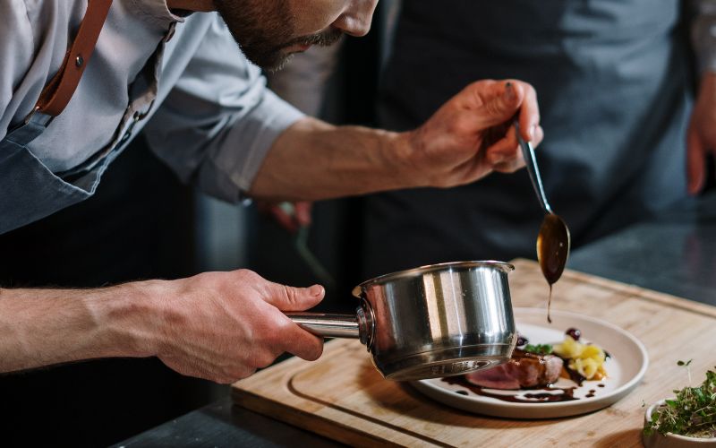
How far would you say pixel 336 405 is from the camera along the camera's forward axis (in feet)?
4.18

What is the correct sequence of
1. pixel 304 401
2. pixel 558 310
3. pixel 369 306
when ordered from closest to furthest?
pixel 369 306 → pixel 304 401 → pixel 558 310

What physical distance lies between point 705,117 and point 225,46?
126 centimetres

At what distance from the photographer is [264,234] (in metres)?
3.49

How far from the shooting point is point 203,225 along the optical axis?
322 cm

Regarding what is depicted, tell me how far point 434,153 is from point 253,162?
367mm

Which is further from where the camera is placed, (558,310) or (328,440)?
(558,310)

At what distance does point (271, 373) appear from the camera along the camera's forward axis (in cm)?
138

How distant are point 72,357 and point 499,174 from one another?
151cm

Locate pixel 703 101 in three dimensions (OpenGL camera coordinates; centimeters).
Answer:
(87, 31, -230)

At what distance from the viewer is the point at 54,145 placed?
1.28 metres

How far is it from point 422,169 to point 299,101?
102 centimetres

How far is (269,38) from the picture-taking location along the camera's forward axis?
133cm

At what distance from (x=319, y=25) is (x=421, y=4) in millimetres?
1112

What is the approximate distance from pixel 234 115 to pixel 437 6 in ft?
2.74

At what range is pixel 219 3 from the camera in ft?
4.17

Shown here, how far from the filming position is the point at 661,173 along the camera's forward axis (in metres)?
2.54

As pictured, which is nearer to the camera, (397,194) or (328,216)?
(397,194)

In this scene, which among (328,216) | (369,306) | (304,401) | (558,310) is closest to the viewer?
(369,306)

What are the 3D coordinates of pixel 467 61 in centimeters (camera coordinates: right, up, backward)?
(28, 42, -237)

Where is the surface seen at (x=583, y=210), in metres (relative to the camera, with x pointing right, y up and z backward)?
(0.60, 0.04, -2.44)

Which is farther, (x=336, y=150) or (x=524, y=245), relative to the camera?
(x=524, y=245)

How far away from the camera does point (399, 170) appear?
170cm
